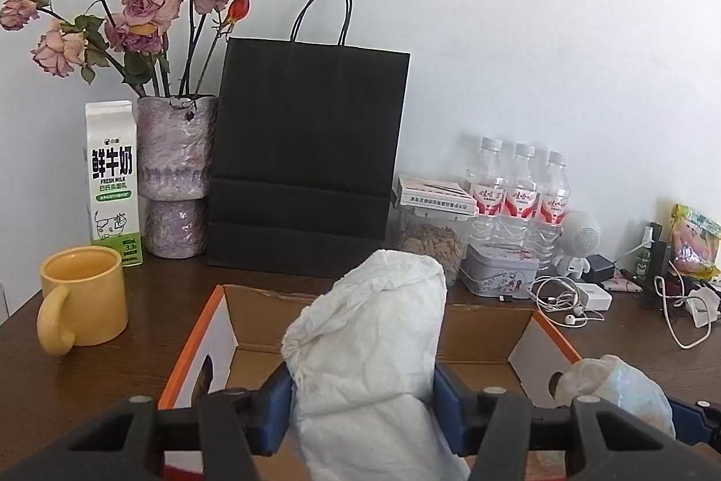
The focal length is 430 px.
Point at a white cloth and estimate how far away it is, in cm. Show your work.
Location: (361, 351)
Endpoints: (295, 392), (431, 375)
Size in the image = √((431 - 295)² + (392 - 375)²) = 137 px
Real size ≈ 4.3 cm
Depth = focal length × real size / size in the image = 430 × 4.3 / 137 = 13.5 cm
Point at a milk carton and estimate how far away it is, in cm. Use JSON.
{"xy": [110, 122], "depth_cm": 48.2}
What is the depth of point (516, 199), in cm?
67.4
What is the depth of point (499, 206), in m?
0.677
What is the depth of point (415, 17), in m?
0.598
